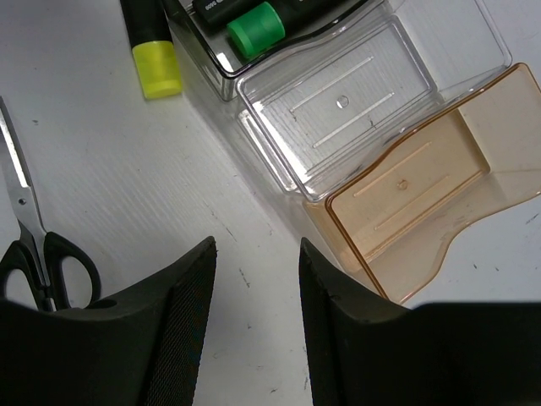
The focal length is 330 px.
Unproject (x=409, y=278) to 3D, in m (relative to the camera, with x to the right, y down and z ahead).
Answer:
(0.090, 0.046, 0.214)

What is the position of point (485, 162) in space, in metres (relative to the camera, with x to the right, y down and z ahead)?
(0.180, -0.038, 0.275)

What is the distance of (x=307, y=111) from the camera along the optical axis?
9.81 inches

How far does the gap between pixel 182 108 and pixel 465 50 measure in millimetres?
233

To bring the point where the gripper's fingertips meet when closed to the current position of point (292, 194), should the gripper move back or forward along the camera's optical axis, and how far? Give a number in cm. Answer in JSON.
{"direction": "forward", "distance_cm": 10.1}

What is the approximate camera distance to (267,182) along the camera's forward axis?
247 mm

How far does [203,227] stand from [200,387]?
0.12m

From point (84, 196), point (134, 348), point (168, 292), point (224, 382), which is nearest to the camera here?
point (134, 348)

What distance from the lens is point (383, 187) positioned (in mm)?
262

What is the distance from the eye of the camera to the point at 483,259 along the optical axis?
280 millimetres

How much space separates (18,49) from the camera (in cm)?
21.6

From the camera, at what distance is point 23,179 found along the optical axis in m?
0.22

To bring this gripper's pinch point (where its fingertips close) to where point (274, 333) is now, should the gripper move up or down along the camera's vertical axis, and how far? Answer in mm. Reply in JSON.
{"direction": "down", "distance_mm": 79}

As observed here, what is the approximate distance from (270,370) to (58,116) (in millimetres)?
238

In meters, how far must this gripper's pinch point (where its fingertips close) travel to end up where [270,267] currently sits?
0.10

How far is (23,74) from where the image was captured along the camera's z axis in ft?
0.71

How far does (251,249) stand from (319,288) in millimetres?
160

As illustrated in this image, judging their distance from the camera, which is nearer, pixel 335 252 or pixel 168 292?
pixel 168 292

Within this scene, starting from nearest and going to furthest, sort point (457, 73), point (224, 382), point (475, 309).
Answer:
point (475, 309), point (224, 382), point (457, 73)

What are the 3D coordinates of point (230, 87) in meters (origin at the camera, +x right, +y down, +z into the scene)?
(-0.022, -0.067, 0.183)

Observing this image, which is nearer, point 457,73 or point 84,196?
point 84,196

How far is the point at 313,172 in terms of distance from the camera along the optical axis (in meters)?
0.25

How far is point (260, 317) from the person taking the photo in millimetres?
250

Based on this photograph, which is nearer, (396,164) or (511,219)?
(396,164)

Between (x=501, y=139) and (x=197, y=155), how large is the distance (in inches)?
9.93

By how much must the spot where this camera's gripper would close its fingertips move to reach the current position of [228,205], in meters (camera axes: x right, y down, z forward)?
(-0.024, -0.018, 0.093)

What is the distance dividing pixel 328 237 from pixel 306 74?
0.409ft
